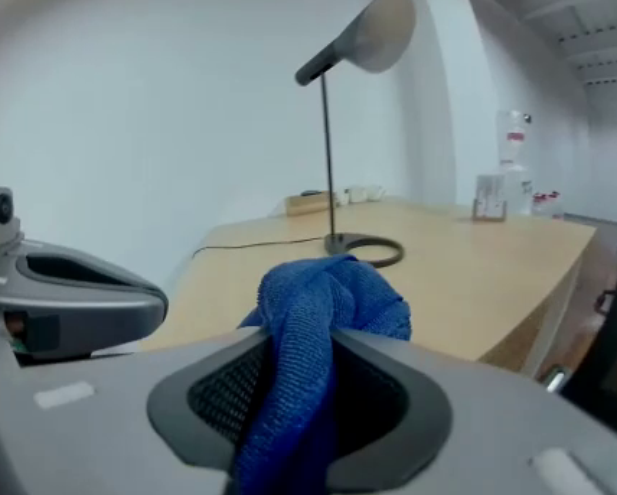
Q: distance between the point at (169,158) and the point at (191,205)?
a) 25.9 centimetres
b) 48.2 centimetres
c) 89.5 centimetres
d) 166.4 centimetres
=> a
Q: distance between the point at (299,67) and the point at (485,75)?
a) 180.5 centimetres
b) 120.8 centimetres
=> b
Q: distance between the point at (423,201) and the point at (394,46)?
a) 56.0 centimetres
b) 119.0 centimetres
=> b
